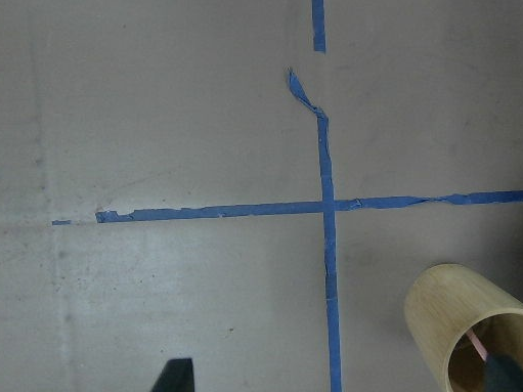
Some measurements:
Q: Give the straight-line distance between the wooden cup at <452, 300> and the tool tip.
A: 0.204 m.
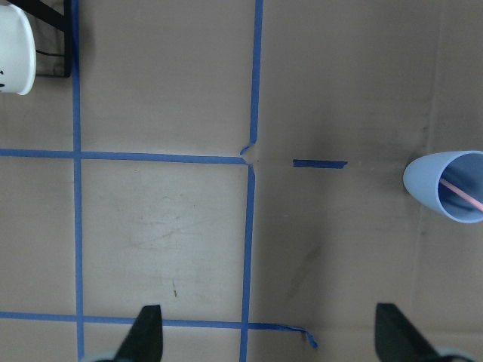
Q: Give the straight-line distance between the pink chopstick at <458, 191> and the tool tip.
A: 0.377 m.
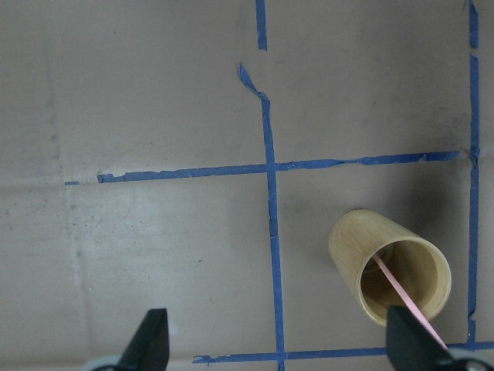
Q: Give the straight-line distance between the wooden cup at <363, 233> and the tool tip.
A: 0.207 m.
